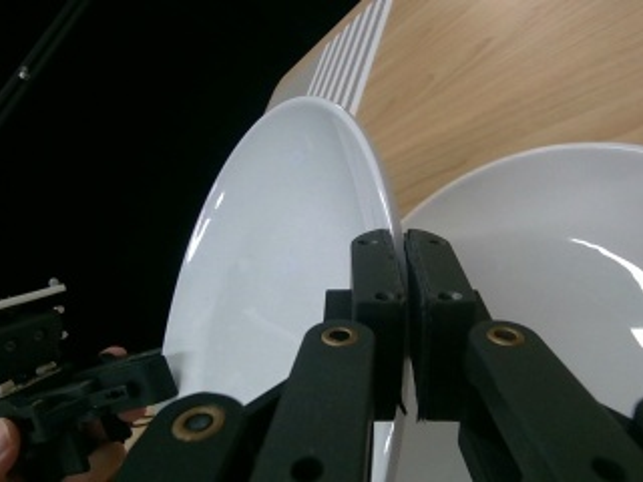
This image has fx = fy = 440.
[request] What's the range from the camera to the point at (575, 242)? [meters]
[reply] 0.147 m
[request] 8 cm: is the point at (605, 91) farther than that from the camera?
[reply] Yes
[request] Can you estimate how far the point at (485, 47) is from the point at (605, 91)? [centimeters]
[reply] 11.2 cm
